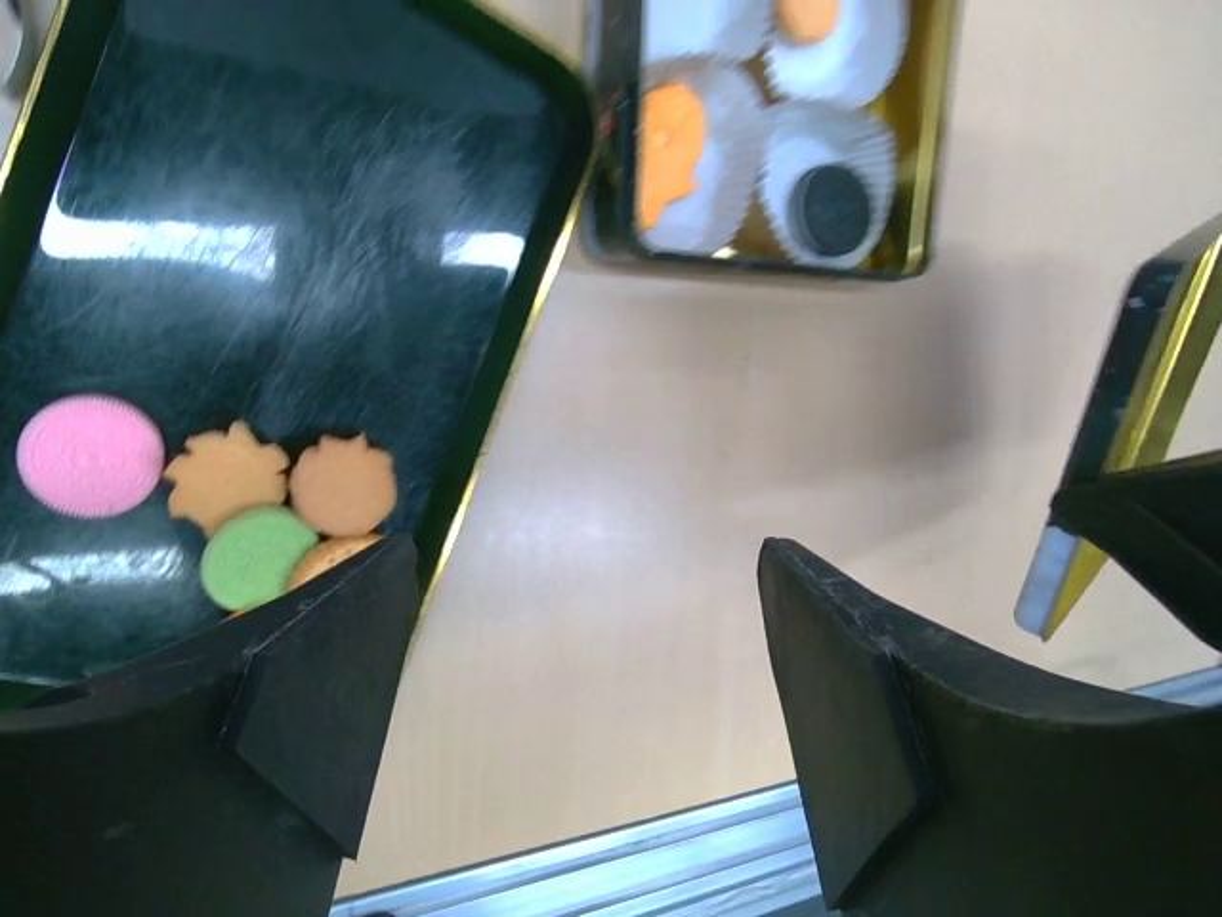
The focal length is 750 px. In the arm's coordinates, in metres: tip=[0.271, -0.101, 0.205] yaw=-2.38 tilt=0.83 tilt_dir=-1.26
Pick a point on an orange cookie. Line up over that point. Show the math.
Orange cookie: pixel (340, 482)
Going straight down, the gripper lands at: (407, 442)
Gap right in the image: about -0.029 m
Gap up in the image: about -0.012 m
Image right, in the arm's axes = (cos(yaw), sin(yaw)) = (cos(-2.38), sin(-2.38)) = (-0.724, -0.690)
Image up, in the arm's axes = (-sin(yaw), cos(yaw)) = (0.690, -0.724)
Move = gap right * image right + gap up * image up = -0.029 * (-0.724, -0.690) + (-0.012) * (0.690, -0.724) = (0.013, 0.029) m
New position = tip + move = (0.271, -0.101) + (0.013, 0.029) = (0.284, -0.072) m
Length of the move = sqrt(0.013^2 + 0.029^2) = 0.032 m
Lined up already (within 0.02 m)? 0.032 >= 0.02, so no
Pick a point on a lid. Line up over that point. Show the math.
Lid: pixel (281, 220)
Going straight down, the gripper lands at: (407, 442)
Gap right in the image: about -0.045 m
Gap up in the image: about 0.089 m
Image right, in the arm's axes = (cos(yaw), sin(yaw)) = (cos(-2.38), sin(-2.38)) = (-0.724, -0.690)
Image up, in the arm's axes = (-sin(yaw), cos(yaw)) = (0.690, -0.724)
Move = gap right * image right + gap up * image up = -0.045 * (-0.724, -0.690) + 0.089 * (0.690, -0.724) = (0.094, -0.033) m
New position = tip + move = (0.271, -0.101) + (0.094, -0.033) = (0.365, -0.134) m
Length of the move = sqrt(0.094^2 + (-0.033)^2) = 0.100 m
Lined up already (within 0.02 m)? 0.100 >= 0.02, so no
